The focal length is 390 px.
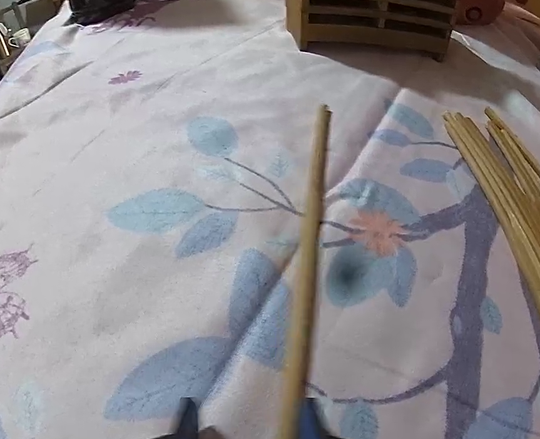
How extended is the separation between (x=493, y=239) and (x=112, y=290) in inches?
7.55

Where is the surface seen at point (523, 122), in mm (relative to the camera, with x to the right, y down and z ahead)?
(213, -96, 272)

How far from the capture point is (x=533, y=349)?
0.469 ft

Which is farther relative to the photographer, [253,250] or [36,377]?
[253,250]

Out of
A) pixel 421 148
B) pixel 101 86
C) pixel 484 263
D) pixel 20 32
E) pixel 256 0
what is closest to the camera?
pixel 484 263

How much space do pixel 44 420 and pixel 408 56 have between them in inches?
14.79

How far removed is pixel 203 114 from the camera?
0.238m

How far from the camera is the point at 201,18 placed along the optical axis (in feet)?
1.181

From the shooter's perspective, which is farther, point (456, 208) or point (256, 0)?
point (256, 0)

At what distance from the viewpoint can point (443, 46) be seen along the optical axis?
0.314m

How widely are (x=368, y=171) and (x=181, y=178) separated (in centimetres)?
10.0

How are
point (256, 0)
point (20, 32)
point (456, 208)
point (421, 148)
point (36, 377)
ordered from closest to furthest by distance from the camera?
1. point (36, 377)
2. point (456, 208)
3. point (421, 148)
4. point (256, 0)
5. point (20, 32)

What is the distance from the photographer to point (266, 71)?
0.915ft

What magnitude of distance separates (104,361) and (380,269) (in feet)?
0.404

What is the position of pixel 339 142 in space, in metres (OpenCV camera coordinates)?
(0.041, -0.047, 0.224)

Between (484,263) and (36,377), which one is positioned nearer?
(36,377)

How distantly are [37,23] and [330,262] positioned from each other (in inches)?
104.98

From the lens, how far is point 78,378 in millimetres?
127

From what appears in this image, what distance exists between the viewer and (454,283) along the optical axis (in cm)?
16.4

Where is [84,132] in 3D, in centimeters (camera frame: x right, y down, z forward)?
(-11.7, -6.2, 22.7)

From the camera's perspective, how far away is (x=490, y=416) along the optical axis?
12.3 centimetres

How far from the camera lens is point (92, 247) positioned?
0.550 ft

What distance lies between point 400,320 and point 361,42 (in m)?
0.257
